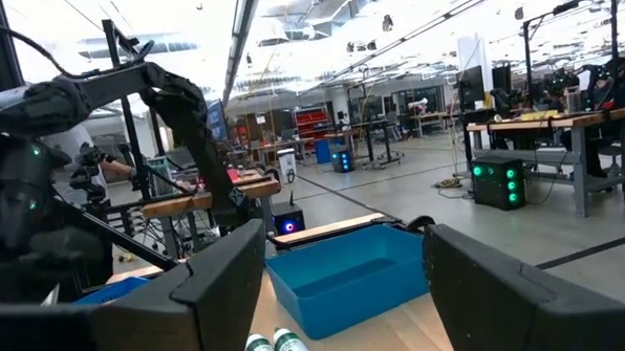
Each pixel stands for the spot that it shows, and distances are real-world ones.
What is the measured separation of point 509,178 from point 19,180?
330.5 cm

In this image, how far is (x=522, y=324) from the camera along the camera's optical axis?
0.191ft

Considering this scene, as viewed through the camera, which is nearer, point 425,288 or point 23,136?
point 23,136

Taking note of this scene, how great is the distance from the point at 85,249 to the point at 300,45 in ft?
16.62

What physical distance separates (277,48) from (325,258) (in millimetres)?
4833

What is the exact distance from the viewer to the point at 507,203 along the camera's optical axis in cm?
300.1

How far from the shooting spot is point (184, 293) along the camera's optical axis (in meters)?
0.06

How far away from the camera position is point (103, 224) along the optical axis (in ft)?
2.19

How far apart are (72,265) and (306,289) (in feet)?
1.21

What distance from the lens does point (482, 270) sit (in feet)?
0.23

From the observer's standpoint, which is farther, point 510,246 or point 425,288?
point 510,246

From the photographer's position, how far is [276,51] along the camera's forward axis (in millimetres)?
5005

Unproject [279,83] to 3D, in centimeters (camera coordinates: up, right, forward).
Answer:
(138.6, -49.7, 512.9)

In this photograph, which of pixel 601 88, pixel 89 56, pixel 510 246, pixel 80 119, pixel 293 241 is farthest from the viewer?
pixel 89 56

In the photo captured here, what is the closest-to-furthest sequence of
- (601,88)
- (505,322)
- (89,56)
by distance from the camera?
(505,322) → (601,88) → (89,56)

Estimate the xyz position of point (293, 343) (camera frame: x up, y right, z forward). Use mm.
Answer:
(-200, -23, 404)

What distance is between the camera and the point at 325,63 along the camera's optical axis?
16.919 ft

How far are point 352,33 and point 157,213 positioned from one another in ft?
14.04

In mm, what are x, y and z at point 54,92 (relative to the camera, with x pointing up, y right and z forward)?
(91, -284, 372)

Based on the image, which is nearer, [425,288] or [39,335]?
[39,335]

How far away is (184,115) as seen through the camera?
622 millimetres

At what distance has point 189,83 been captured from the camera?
60.1 cm

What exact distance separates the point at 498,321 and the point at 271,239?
0.76 metres
